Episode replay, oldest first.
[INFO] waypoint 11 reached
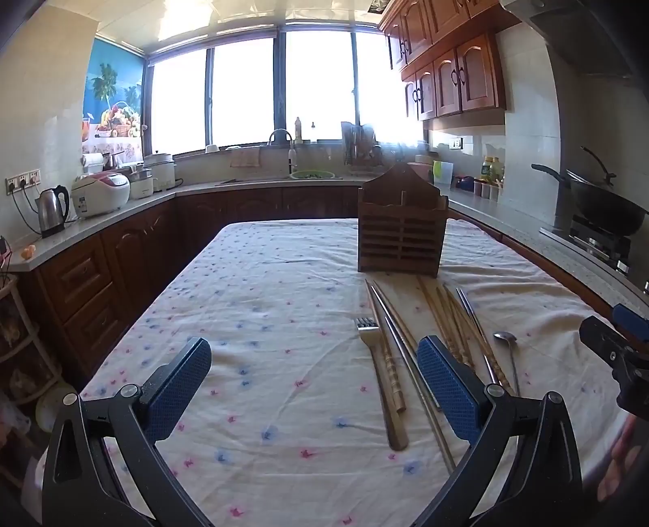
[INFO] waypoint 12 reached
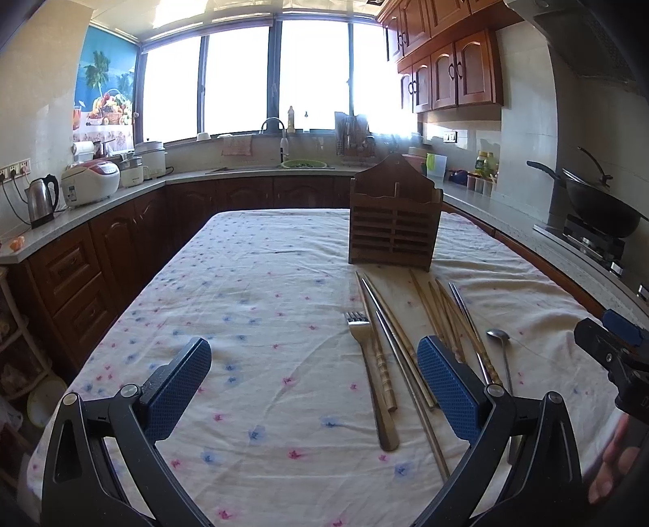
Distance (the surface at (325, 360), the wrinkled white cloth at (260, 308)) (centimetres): 11
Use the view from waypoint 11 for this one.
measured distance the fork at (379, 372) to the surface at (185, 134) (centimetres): 242
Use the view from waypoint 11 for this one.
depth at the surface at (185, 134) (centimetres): 184
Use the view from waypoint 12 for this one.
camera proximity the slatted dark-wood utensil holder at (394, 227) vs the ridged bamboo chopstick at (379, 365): ridged bamboo chopstick
